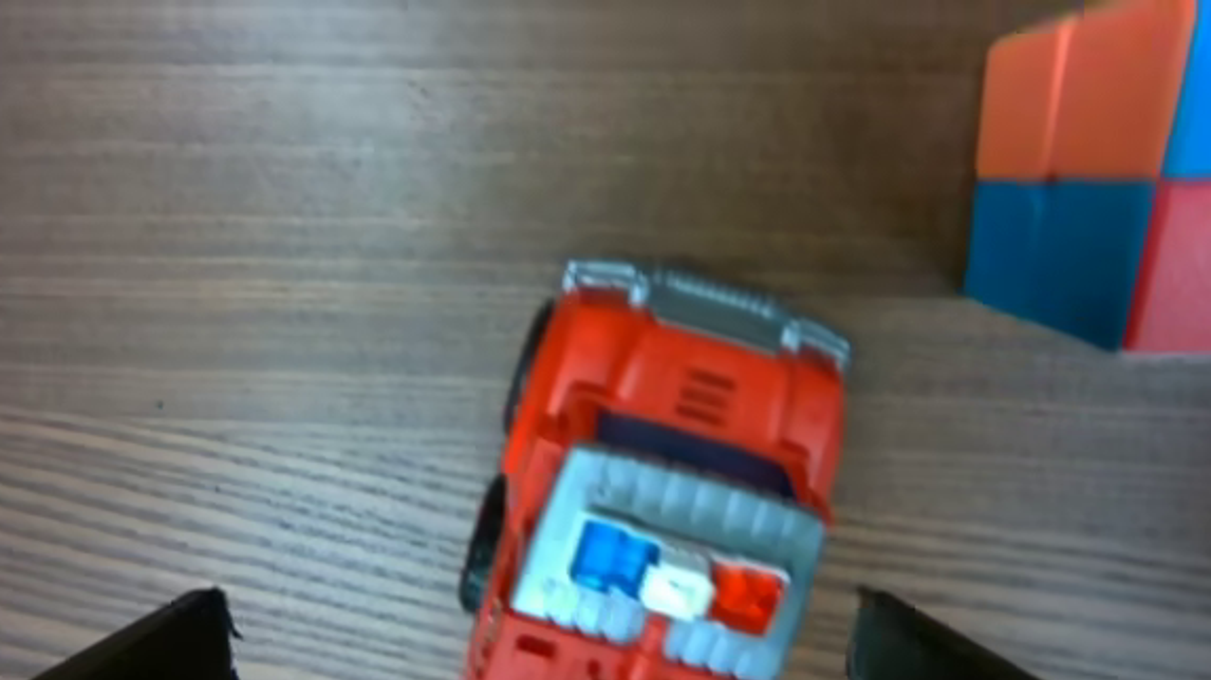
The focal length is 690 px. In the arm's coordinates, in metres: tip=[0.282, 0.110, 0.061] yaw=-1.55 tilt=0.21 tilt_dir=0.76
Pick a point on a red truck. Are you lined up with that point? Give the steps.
Red truck: pixel (660, 507)
Spot straight below the gripper: (542, 604)
Gap right in the image ≈ 0.016 m
Gap up in the image ≈ 0.015 m
Image right, in the arm's axes = (cos(yaw), sin(yaw)) = (cos(-1.55), sin(-1.55)) = (0.021, -1.000)
Image up, in the arm's axes = (-sin(yaw), cos(yaw)) = (1.000, 0.021)
Move = gap right × image right + gap up × image up = 0.016 × (0.021, -1.000) + 0.015 × (1.000, 0.021) = (0.015, -0.016) m
Target = tip + move = (0.282, 0.110) + (0.015, -0.016) = (0.297, 0.094) m
Length of the move = √(0.015² + (-0.016)²) = 0.022 m
Lined up (within 0.02 m)? 0.022 ≥ 0.02, so no
